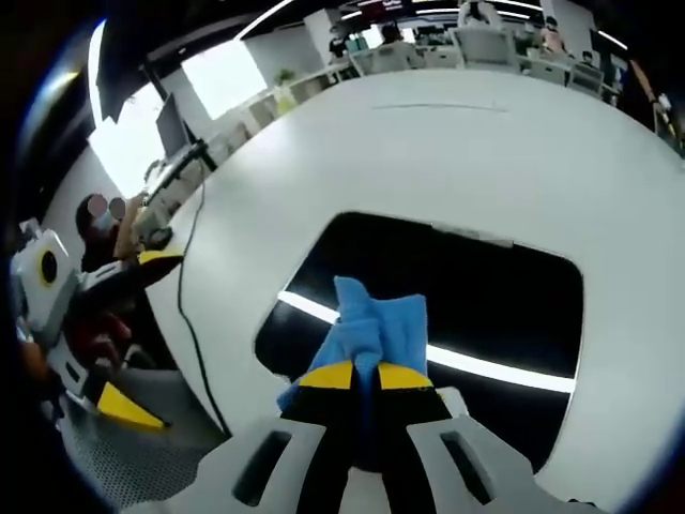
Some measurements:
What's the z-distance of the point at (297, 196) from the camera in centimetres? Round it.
28 centimetres
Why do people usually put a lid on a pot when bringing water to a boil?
To trap heat so it boils faster
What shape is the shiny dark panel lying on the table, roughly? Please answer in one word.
Rectangular
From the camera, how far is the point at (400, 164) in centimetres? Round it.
25 centimetres
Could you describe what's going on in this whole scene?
A gripper with yellow and black jaws holds a blue cloth over a shiny black panel on a white table. A second gripper is visible on the left, near a seated person. Behind the table is a bright office with people, chairs and desks.
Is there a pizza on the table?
No, there isn't.
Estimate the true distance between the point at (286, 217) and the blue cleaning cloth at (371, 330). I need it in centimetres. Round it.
19 centimetres
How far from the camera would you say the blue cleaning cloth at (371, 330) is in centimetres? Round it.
11 centimetres
